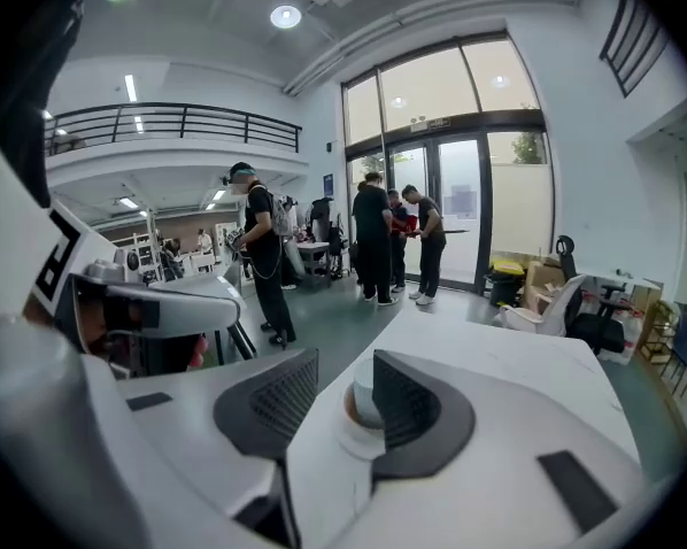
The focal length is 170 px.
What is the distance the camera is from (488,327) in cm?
47.0

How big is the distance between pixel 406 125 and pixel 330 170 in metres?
1.708

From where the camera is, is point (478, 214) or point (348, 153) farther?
point (348, 153)

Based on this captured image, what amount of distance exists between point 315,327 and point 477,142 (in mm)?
3347

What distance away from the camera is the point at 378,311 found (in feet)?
7.193

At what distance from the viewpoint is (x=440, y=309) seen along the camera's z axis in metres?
2.059

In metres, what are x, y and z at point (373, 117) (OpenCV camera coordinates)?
(0.590, -3.040, 2.595)

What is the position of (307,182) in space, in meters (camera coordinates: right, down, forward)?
(-0.878, -2.220, 3.792)

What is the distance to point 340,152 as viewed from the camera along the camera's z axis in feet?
10.126

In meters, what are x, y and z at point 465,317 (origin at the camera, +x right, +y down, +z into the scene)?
(1.460, 0.532, 1.796)

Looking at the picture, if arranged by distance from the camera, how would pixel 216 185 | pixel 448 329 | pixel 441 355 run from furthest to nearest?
pixel 216 185, pixel 448 329, pixel 441 355

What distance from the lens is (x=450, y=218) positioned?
2321mm

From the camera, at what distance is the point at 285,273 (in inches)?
122.47

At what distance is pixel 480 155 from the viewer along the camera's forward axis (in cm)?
173.5

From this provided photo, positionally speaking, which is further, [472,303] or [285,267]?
[285,267]

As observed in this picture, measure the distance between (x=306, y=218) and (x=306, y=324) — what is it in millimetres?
2480

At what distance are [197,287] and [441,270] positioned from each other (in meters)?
3.116

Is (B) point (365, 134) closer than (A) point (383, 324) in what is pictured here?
No

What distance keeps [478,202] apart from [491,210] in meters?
0.217

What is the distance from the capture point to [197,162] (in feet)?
6.967

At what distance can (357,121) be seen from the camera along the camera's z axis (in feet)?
9.316

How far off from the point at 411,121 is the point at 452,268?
8.341 ft

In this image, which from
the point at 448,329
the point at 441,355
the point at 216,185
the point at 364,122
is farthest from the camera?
the point at 216,185
